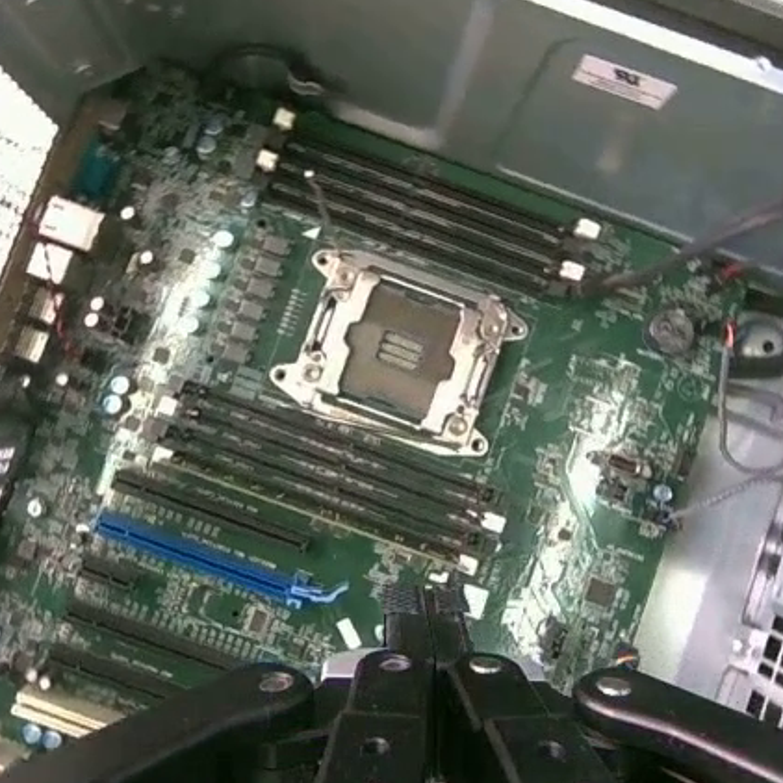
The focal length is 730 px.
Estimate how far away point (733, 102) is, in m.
0.221
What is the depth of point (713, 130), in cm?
24.0
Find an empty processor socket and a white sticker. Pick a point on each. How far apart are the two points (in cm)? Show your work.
Empty processor socket: at (394, 349), depth ≈ 33.1 cm
White sticker: at (626, 84), depth ≈ 23.3 cm
Difference across the image ≈ 10.8 cm
Depth difference = 33.1 - 23.3 = 9.8 cm
Straight-line distance = √(difference across the image² + depth difference²) = √(10.8² + 9.8²) = 14.6 cm
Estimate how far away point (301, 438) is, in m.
0.329
